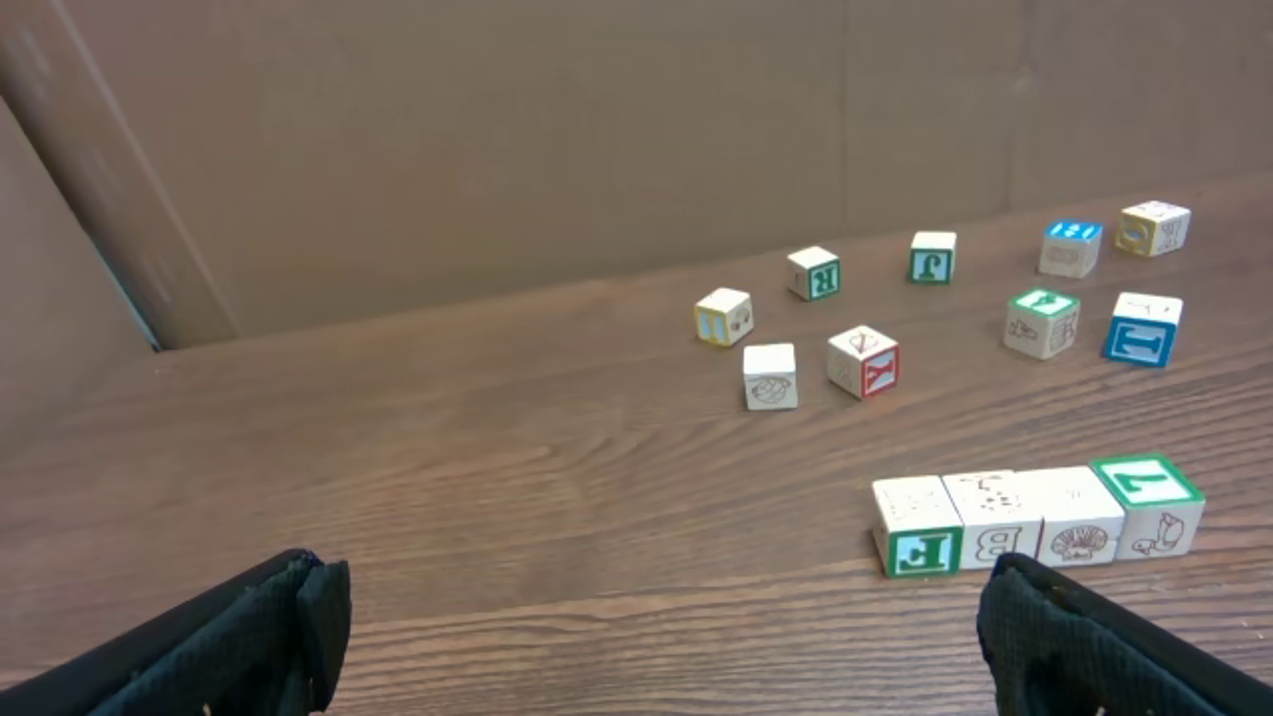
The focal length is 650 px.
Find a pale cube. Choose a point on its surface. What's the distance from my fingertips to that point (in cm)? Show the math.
Where the fingertips would meet: pixel (631, 588), depth ≈ 9.5 cm
Pale cube: pixel (766, 358), depth ≈ 39.3 cm
Ahead = object depth - fingertip depth = 39.3 - 9.5 = 29.8 cm
Right of the fingertips ≈ 7.9 cm
Down from the fingertips ≈ -3.4 cm
Straight-line distance = √(ahead² + right² + down²) = √(29.8² + 7.9² + (-3.4)²) = 31.0 cm
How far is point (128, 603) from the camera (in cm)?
35.2
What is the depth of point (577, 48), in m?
0.532
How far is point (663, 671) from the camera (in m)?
0.262
